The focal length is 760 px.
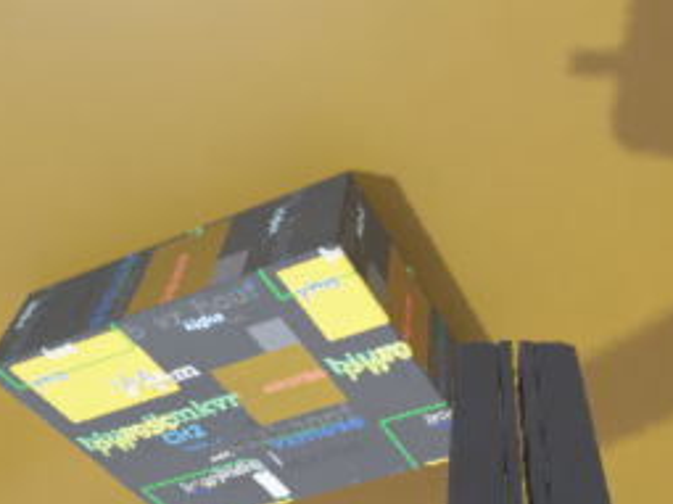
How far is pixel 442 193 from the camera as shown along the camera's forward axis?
26.8 cm

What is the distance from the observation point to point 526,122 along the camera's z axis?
0.24 m

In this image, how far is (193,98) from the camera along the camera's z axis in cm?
25.6

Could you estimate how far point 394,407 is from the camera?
282 millimetres

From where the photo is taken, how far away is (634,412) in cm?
33.1

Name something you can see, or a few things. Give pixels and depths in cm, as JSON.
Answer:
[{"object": "box", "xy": [241, 360], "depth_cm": 27.4}]

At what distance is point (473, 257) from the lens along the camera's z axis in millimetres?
284

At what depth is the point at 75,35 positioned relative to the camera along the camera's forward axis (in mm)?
248
